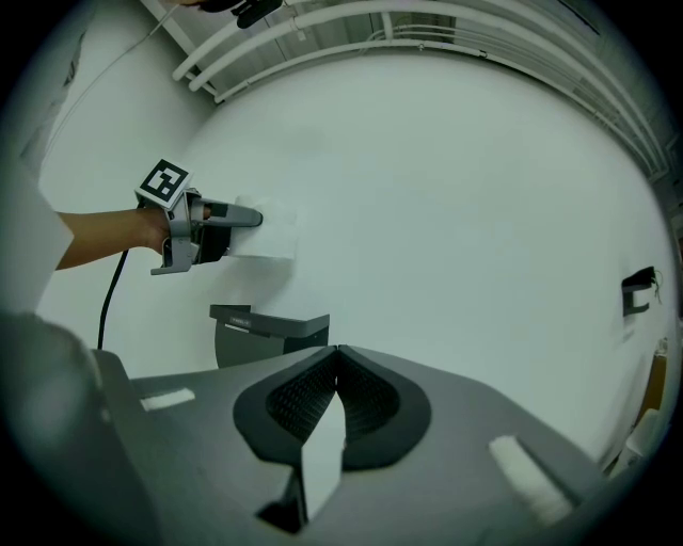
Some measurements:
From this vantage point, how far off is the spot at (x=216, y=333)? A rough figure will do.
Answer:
Close to 23 centimetres.
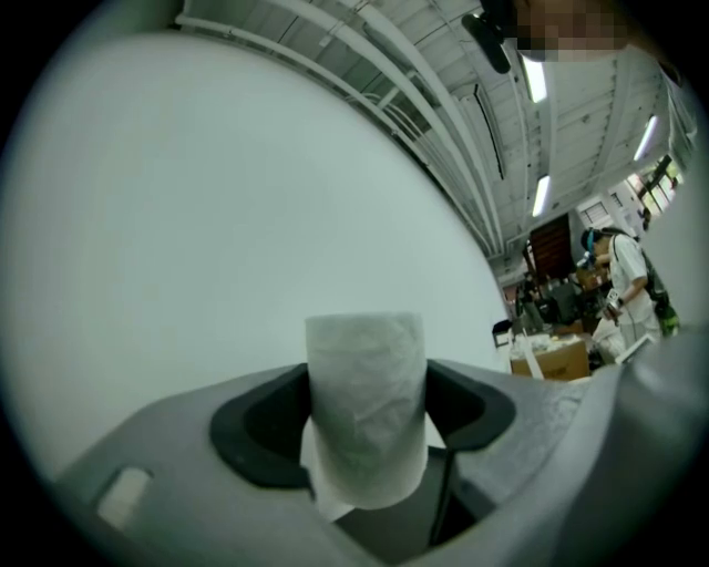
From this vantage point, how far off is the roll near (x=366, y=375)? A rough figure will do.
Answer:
Close to 8 centimetres.
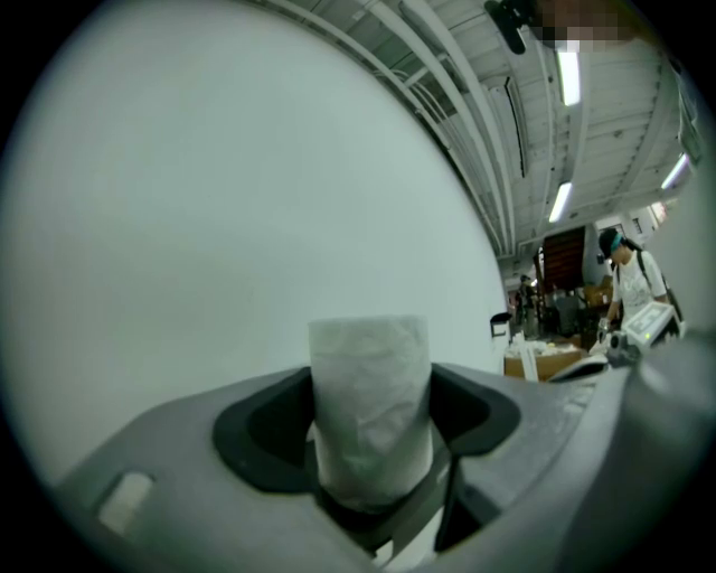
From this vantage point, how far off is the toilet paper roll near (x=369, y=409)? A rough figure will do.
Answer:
Close to 9 centimetres.
